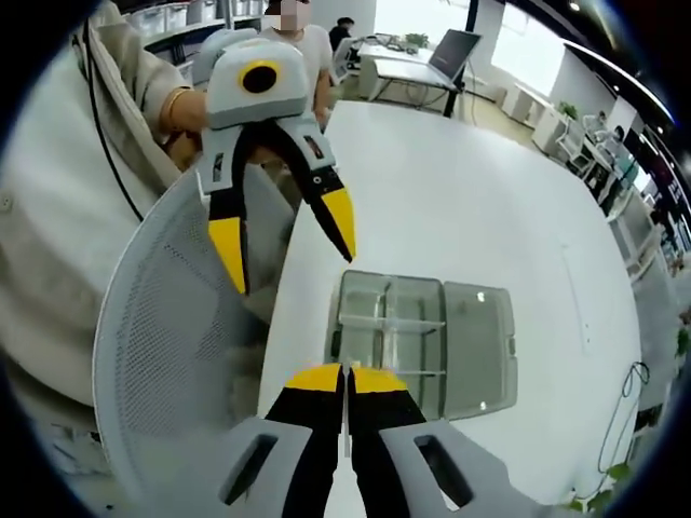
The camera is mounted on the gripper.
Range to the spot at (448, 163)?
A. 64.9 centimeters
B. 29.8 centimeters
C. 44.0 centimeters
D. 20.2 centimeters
C.

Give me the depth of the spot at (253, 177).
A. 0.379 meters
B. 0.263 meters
B.

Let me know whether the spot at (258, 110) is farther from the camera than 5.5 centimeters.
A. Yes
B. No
A.

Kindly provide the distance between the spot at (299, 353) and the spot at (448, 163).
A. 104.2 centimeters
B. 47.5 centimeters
B.

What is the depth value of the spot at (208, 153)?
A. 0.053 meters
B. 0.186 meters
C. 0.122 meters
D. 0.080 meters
C.

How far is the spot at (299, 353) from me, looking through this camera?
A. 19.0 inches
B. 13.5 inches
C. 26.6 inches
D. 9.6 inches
D.

